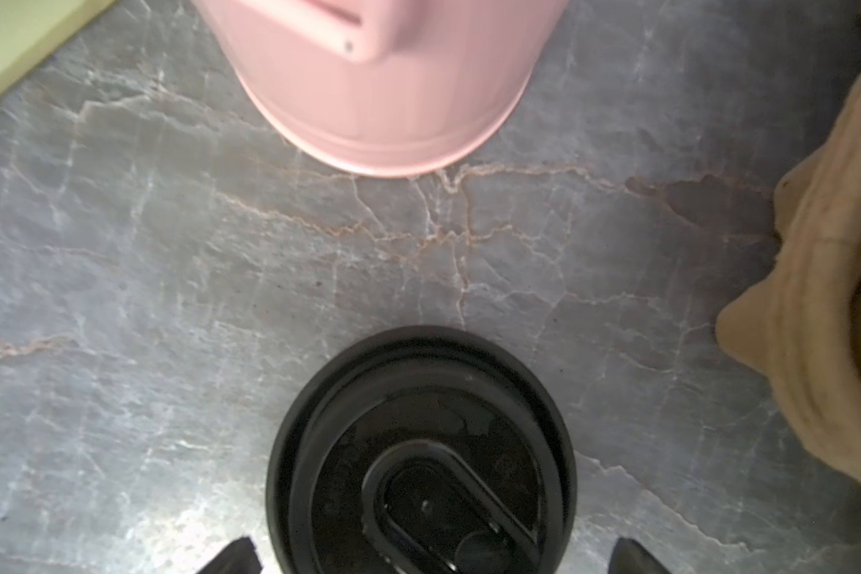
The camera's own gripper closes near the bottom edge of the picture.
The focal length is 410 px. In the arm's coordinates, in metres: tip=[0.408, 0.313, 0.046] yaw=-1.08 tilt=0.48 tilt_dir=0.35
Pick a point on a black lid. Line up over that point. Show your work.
Black lid: pixel (419, 492)
Going straight down, the gripper lands at: (423, 533)
Gap right in the picture ≈ -0.001 m
Gap up in the picture ≈ 0.009 m
Picture right, in the arm's axes = (cos(yaw), sin(yaw)) = (cos(-1.08), sin(-1.08)) = (0.471, -0.882)
Picture up, in the arm's axes = (-sin(yaw), cos(yaw)) = (0.882, 0.471)
Move = gap right × picture right + gap up × picture up = -0.001 × (0.471, -0.882) + 0.009 × (0.882, 0.471) = (0.007, 0.005) m
Target = tip + move = (0.408, 0.313) + (0.007, 0.005) = (0.415, 0.318) m
Length of the move = √(0.007² + 0.005²) = 0.009 m
Lined up to begin with (within 0.02 m)? 0.009 < 0.02, so yes
